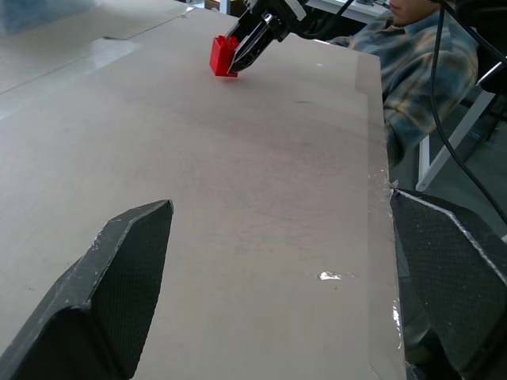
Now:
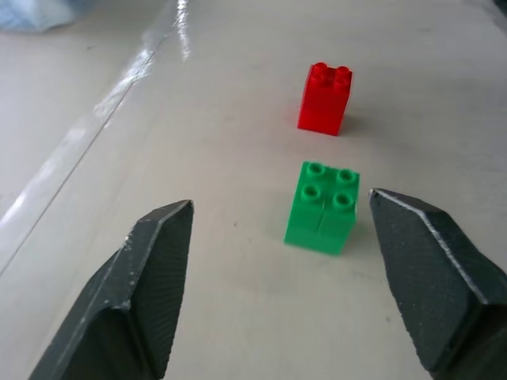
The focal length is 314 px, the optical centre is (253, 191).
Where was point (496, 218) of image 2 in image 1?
[228, 250]
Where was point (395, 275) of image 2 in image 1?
on the gripper
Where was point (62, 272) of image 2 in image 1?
out of view
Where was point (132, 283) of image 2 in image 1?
on the gripper
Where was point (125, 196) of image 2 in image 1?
out of view
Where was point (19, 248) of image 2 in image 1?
out of view
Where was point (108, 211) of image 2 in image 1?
out of view
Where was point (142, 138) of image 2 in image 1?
out of view
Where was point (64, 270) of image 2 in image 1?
out of view
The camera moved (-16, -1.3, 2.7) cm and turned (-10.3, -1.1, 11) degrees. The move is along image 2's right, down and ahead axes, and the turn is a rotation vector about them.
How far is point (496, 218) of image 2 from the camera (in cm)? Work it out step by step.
Same point in image 1: (228, 250)
Lens distortion: small
Without the rotation = (228, 250) rotated by (10.3, 1.1, -11) degrees = (241, 196)
Disparity in x = 241 - 496 = -255 px
Pixels from centre = 241 - 253 = -12 px
Depth = (focal length * move right - pixels from centre * move ahead) / disparity = (314 * (-16) - (-12) * 2.7) / (-255) = (-5024 - (-32.4)) / (-255) = -4991.6 / (-255) = 19.6 cm
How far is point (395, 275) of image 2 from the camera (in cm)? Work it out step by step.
Same point in image 1: it moves with the camera, so can't triangulate
Depth: about 8.6 cm
